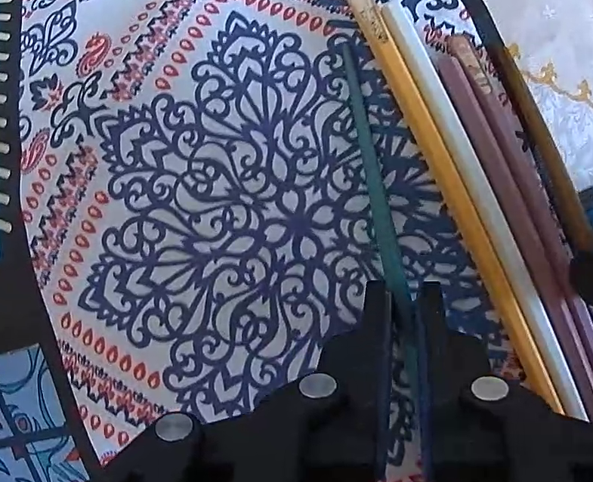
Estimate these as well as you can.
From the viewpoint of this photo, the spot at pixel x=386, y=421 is 0.080 m away.
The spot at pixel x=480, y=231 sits 0.123 m from the camera.
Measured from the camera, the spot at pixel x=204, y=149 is 0.141 m away.
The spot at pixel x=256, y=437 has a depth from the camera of 0.075 m.
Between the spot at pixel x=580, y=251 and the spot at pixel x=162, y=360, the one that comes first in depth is the spot at pixel x=580, y=251.
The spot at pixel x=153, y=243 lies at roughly 0.139 m from the camera.
